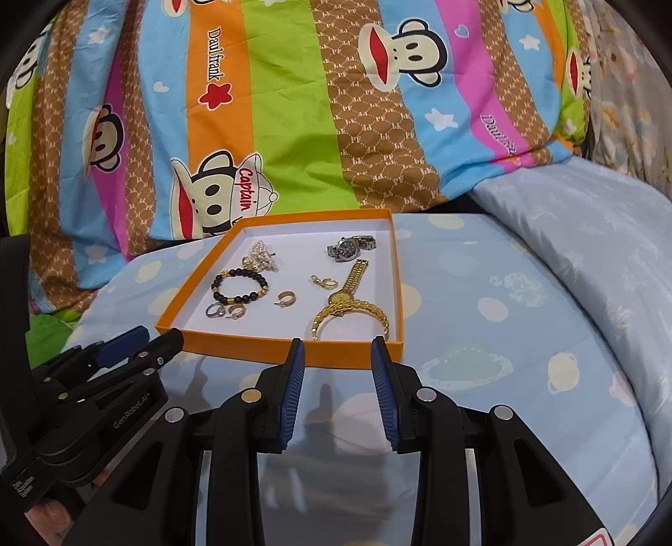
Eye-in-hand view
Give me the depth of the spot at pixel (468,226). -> 12.4 in
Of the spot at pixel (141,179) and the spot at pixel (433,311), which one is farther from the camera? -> the spot at pixel (141,179)
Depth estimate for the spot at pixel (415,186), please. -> 14.4 in
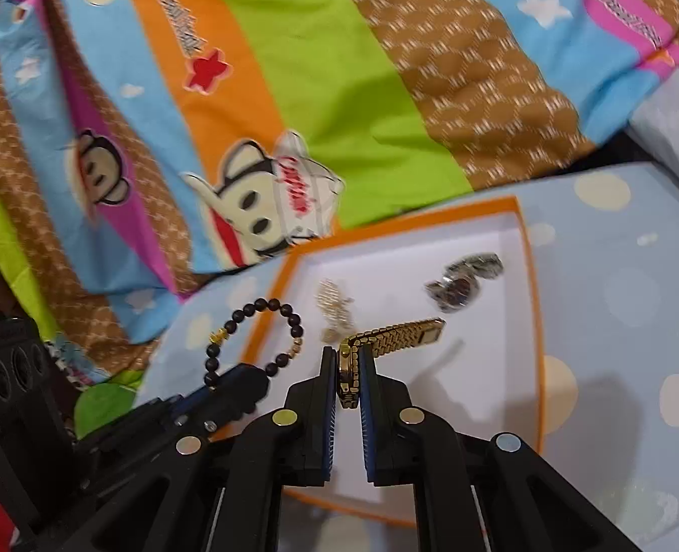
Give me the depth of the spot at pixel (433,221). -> 9.1 in
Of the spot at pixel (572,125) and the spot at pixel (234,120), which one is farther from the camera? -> the spot at pixel (234,120)
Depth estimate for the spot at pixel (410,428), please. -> 2.9 in
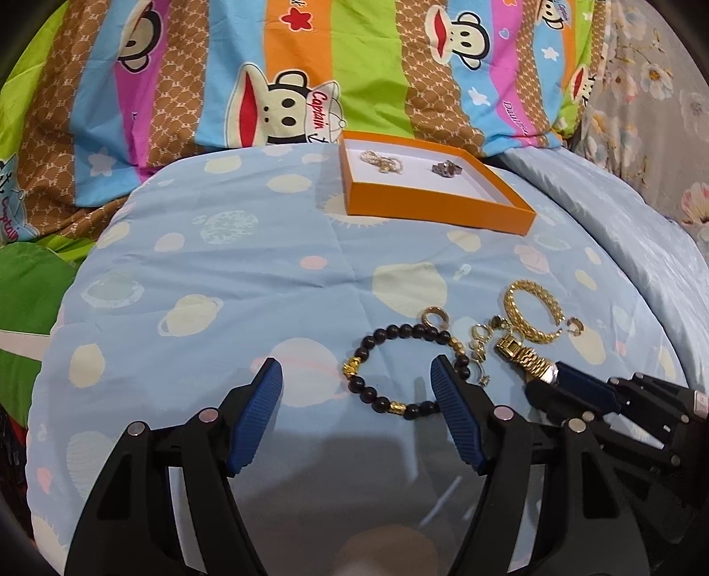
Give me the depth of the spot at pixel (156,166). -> 14.3 in
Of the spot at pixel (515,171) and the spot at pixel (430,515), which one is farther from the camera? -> the spot at pixel (515,171)
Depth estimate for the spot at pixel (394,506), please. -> 3.6 in
